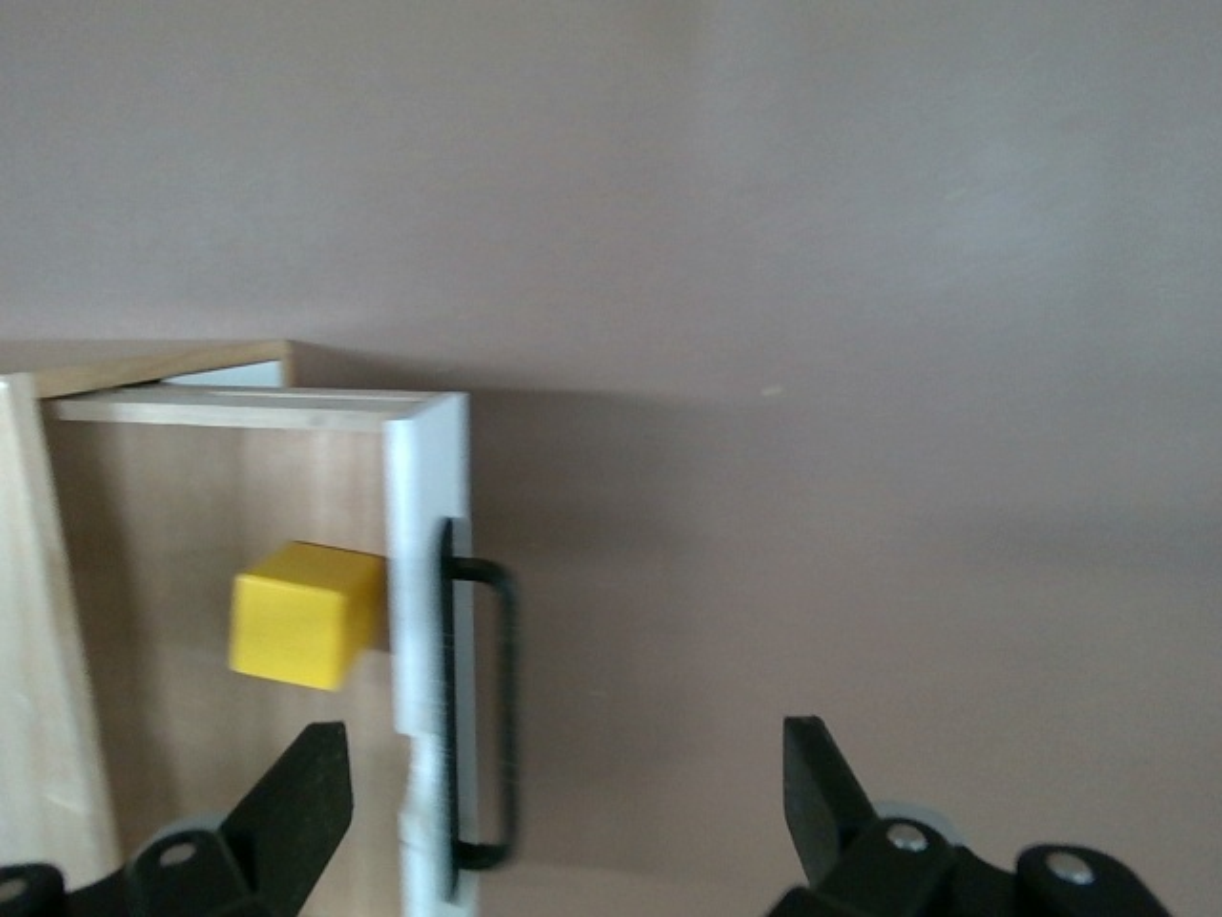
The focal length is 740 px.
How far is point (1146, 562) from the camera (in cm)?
45.4
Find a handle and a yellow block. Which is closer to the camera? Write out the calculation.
Handle: at (468, 854), depth ≈ 37.2 cm
Yellow block: at (312, 602), depth ≈ 33.6 cm
Compare the depths: 33.6 < 37.2
Closer: yellow block
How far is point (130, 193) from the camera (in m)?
0.477
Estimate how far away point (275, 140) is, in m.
0.459
